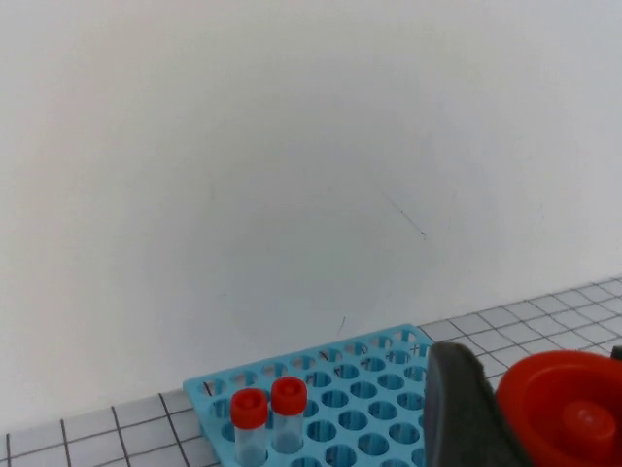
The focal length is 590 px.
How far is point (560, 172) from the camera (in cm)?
81.7
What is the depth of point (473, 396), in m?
0.090
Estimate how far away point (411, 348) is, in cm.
66.0
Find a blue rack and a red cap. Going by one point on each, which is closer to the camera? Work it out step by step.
Blue rack: at (365, 379), depth ≈ 60.5 cm
Red cap: at (288, 396), depth ≈ 48.6 cm
Comparison: 48.6 < 60.5
Closer to the camera: red cap
